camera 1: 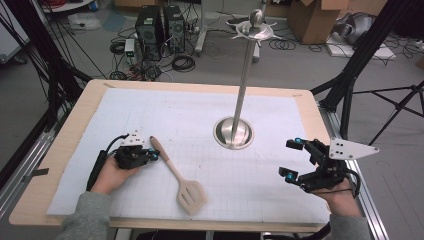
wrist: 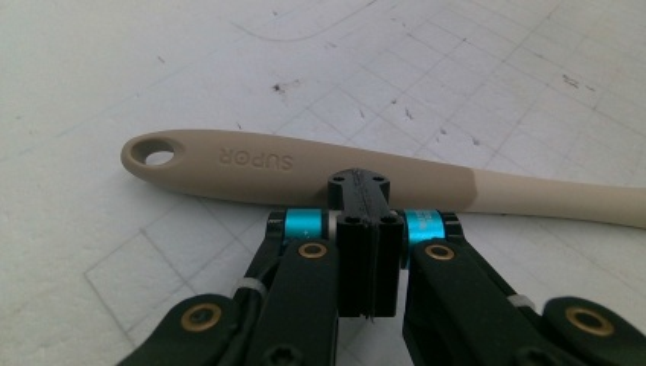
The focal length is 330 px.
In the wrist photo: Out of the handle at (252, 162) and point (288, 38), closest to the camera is the handle at (252, 162).
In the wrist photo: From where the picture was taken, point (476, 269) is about 6.1 cm away.
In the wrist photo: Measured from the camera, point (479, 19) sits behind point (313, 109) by 4.8 cm.
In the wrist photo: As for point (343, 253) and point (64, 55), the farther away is point (64, 55).
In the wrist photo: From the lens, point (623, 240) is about 11.8 cm away.
